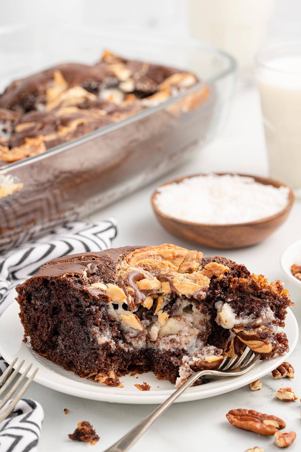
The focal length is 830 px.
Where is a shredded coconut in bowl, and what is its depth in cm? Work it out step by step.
Location: (220, 199)
Endpoints: (154, 200), (288, 199)
Apparent size = √((288 − 154)² + (200 − 199)²) = 134 px
Physical size ≈ 10.0 cm
Distance from the camera = focal length × physical size / apparent size = 830 × 10.0 / 134 = 61.9 cm
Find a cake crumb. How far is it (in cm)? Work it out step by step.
Location: (84, 433)
Endpoints: (74, 430), (98, 437)
Apparent size = √((98 − 74)² + (437 − 430)²) = 25 px
Physical size ≈ 1.3 cm
Distance from the camera = focal length × physical size / apparent size = 830 × 1.3 / 25 = 43.2 cm
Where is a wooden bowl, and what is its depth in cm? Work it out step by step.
Location: (227, 230)
Endpoints: (163, 227), (285, 219)
Apparent size = √((285 − 163)² + (227 − 219)²) = 122 px
Physical size ≈ 8.7 cm
Distance from the camera = focal length × physical size / apparent size = 830 × 8.7 / 122 = 59.2 cm
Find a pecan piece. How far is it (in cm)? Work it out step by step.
Location: (255, 422)
Endpoints: (226, 415), (284, 427)
Apparent size = √((284 − 226)² + (427 − 415)²) = 59 px
Physical size ≈ 3.1 cm
Distance from the camera = focal length × physical size / apparent size = 830 × 3.1 / 59 = 43.6 cm
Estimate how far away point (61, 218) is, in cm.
63.1
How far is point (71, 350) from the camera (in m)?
0.47
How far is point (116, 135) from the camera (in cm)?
64.4
